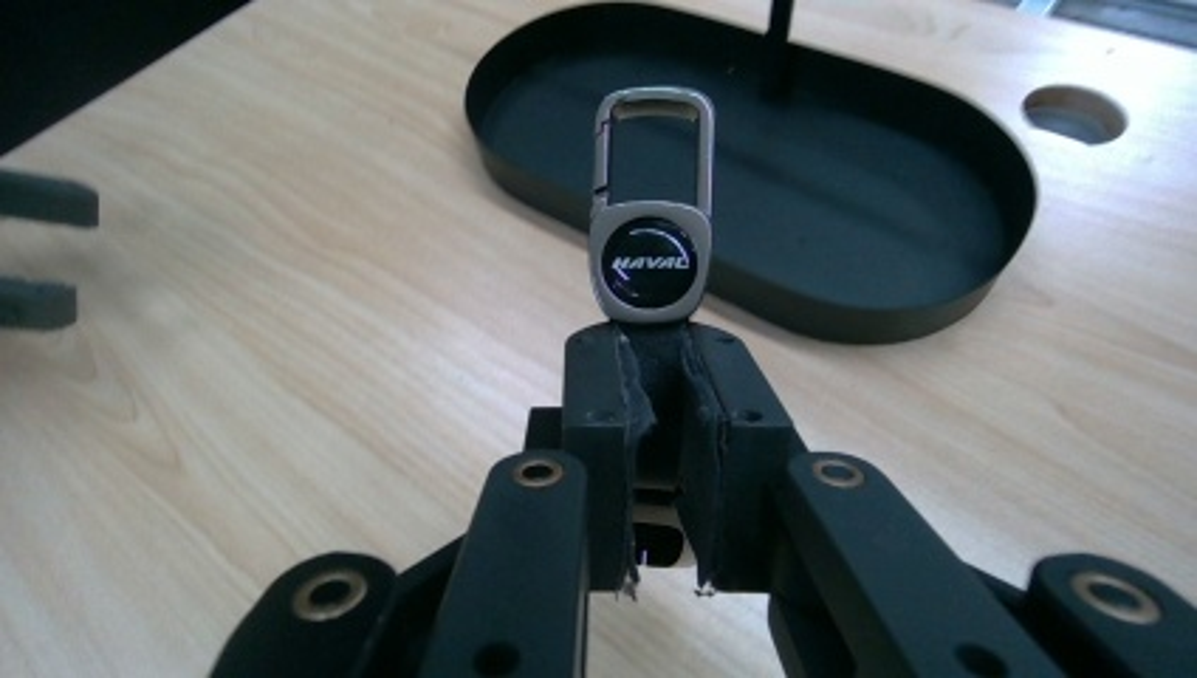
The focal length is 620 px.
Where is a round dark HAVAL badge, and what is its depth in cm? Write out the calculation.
Pixel: (650, 266)
Endpoints: (602, 262), (695, 262)
Apparent size = 695 - 602 = 93 px
Physical size ≈ 1.6 cm
Distance from the camera = focal length * physical size / apparent size = 620 * 1.6 / 93 = 10.7 cm
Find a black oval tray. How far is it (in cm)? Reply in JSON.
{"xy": [873, 185], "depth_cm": 31.5}
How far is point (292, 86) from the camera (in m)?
0.415
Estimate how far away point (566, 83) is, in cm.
38.4
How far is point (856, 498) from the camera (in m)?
0.067
